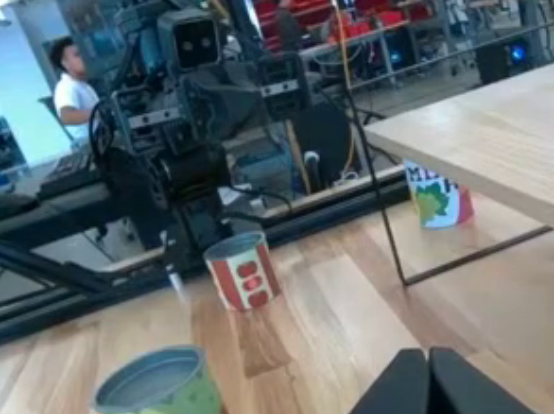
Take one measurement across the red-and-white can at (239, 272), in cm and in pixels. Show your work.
True size ≈ 5.7 cm
Endpoints: (215, 281), (271, 263)
Apparent size = √((271 - 215)² + (281 - 263)²) = 59 px
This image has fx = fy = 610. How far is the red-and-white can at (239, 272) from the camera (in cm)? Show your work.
Distance = focal length × true size / apparent size = 610 × 5.7 / 59 = 58.9 cm
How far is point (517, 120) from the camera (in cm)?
38.4
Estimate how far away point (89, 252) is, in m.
1.145
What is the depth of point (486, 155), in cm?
33.1
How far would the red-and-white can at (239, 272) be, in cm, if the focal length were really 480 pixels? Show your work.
Distance = focal length × true size / apparent size = 480 × 5.7 / 59 = 46.4 cm
